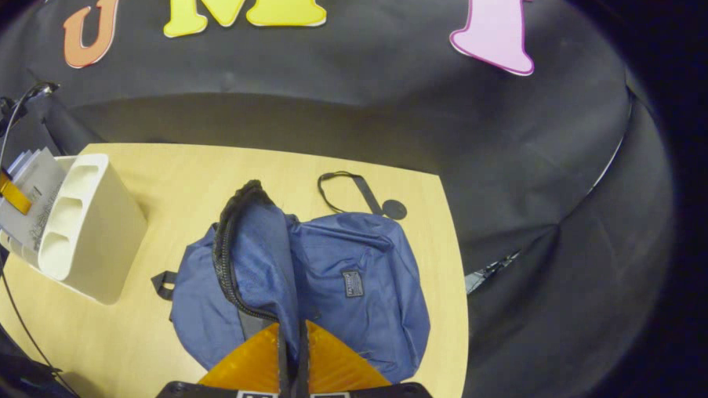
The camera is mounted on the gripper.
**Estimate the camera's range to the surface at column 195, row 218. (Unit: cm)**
I'd say 41.2 cm.

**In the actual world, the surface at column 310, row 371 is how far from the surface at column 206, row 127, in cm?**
It's about 60.5 cm.

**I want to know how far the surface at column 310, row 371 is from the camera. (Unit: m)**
0.080 m or so.

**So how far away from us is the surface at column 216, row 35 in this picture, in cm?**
Around 33.9 cm.

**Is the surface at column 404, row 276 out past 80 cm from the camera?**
nope

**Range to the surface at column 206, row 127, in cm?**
I'd say 50.5 cm.

